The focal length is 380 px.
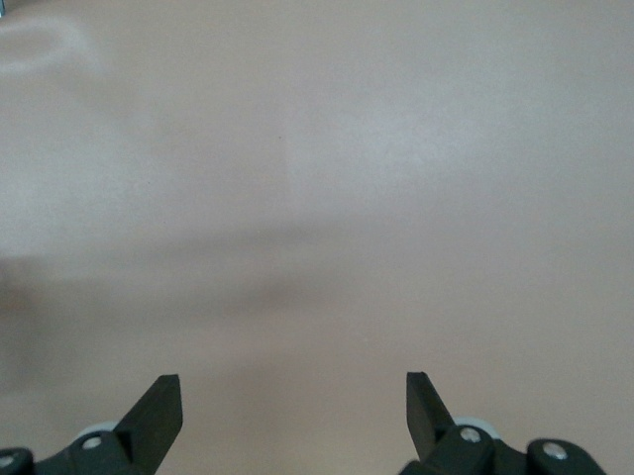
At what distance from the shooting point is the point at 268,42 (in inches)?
22.57

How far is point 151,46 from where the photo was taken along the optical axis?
1.916 feet

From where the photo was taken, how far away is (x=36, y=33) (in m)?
0.592

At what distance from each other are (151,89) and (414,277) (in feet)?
1.677

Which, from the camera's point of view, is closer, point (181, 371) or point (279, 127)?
point (279, 127)

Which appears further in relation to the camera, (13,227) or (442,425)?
(13,227)

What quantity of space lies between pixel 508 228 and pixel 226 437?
1.971ft

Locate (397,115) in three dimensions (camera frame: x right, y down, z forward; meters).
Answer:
(0.118, -0.187, 0.578)

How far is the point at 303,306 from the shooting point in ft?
2.089

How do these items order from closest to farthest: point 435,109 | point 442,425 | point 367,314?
point 442,425 → point 435,109 → point 367,314

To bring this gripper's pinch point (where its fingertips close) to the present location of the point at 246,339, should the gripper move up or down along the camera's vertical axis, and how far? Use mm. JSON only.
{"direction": "down", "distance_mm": 112}

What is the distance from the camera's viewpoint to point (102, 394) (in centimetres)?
68.7

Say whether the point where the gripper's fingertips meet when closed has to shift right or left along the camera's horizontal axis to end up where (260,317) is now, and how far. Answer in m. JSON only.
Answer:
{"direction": "left", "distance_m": 0.089}

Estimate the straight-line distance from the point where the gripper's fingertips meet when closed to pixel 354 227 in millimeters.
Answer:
458

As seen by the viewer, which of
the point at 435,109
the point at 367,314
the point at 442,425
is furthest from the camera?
the point at 367,314

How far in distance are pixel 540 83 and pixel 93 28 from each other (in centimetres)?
67.9

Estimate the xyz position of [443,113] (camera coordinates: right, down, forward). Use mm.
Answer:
(186, -189, 573)

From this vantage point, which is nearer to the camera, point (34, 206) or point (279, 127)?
point (279, 127)

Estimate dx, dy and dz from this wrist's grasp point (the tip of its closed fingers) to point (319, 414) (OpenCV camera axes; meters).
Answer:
(0.011, 0.245, 0.499)

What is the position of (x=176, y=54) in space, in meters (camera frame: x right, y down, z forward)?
(-0.219, -0.283, 0.584)

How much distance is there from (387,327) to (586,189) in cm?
37.1

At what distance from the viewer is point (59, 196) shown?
0.631m

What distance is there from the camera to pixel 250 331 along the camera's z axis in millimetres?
649

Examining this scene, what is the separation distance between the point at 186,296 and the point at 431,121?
1.591 feet

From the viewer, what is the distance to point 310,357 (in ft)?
2.131

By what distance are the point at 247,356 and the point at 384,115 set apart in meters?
0.456

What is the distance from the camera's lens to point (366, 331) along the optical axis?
0.636 m
